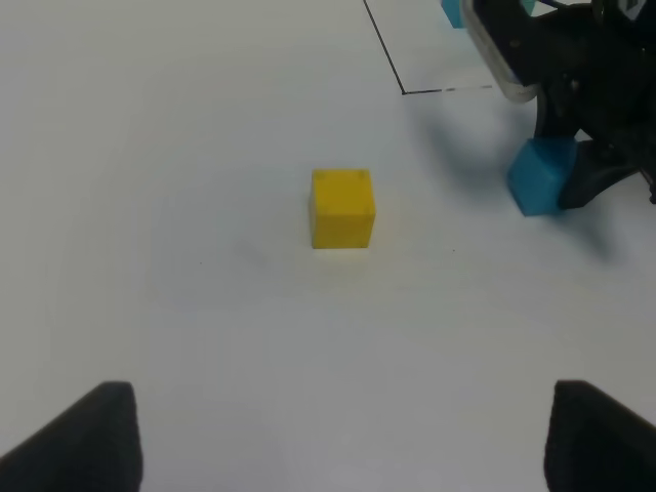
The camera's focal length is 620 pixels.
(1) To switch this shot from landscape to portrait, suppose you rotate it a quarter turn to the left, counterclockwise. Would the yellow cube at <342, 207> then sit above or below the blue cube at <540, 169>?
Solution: below
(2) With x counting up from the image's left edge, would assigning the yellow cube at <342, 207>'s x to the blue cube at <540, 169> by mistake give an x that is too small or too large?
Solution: too small
